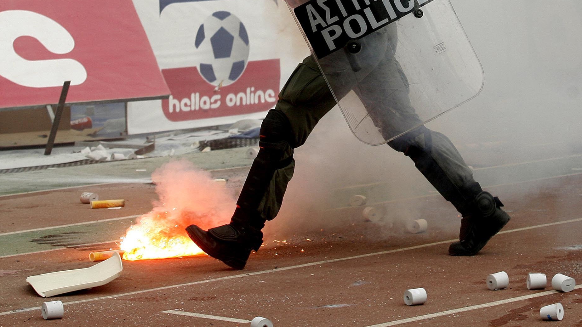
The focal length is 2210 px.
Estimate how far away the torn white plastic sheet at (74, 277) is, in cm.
775.4
